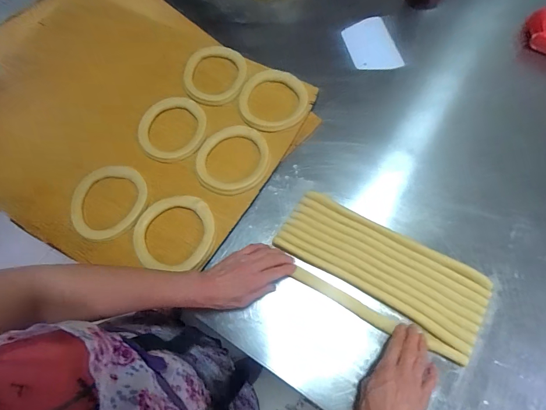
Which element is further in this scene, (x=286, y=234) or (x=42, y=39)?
(x=42, y=39)

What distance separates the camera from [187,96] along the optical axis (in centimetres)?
73.8

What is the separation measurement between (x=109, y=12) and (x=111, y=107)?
31.7 cm

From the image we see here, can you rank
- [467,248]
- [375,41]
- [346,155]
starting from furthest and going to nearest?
[375,41] > [346,155] > [467,248]

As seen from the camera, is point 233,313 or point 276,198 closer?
point 233,313

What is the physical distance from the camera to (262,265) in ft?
1.732

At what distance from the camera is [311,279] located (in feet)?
1.865

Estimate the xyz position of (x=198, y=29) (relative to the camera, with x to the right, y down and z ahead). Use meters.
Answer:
(-0.176, -0.417, 0.789)

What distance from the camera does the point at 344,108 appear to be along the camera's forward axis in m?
0.707

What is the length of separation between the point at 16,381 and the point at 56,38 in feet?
2.795

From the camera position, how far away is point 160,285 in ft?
1.467

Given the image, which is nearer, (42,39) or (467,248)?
(467,248)

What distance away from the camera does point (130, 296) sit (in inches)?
16.54

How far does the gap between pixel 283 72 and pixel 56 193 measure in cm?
53.0

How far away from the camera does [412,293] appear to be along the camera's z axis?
1.756 feet

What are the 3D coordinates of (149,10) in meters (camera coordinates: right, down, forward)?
(-0.310, -0.491, 0.837)

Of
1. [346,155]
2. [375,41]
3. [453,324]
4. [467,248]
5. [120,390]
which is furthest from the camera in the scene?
[375,41]

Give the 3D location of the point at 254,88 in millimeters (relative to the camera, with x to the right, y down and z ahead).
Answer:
(-41, -250, 716)

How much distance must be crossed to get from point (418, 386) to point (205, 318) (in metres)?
0.334

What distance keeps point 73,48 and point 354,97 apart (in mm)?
663

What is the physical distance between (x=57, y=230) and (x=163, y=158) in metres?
0.244

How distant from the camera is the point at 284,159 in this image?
0.662 meters

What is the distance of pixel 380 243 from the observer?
0.564 m
